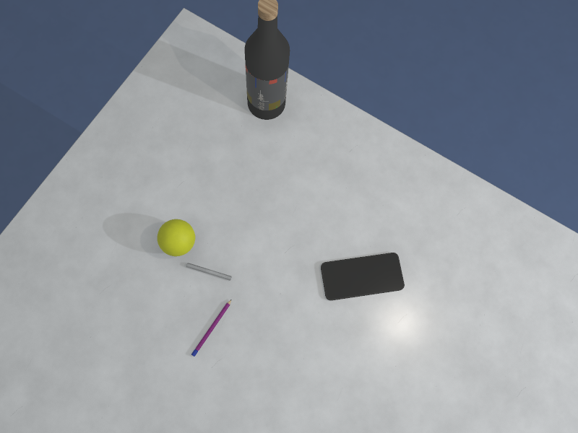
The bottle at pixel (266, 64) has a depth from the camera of 89.9 centimetres.
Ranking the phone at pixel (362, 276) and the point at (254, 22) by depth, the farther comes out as the point at (254, 22).
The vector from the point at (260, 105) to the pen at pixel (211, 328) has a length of 42.0 centimetres.
